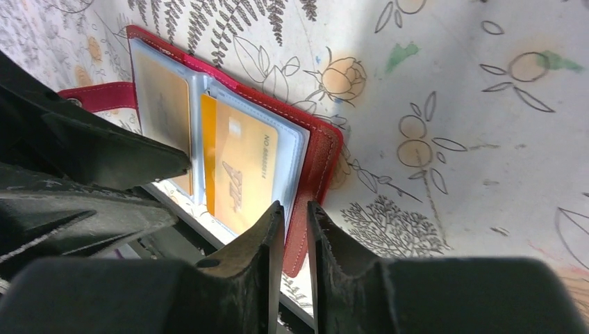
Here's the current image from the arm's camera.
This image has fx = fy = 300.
Operator: Which of the credit card near (239,174) or the card holder near (321,149) is the shorter distance from the camera?
Robot: card holder
Operator: Is point (337,106) nearer to the camera than point (214,193), or the other way round?
Robot: point (337,106)
Operator: distance camera point (468,227)
Use centimeters. Leave out the unit.
Robot: 11.0
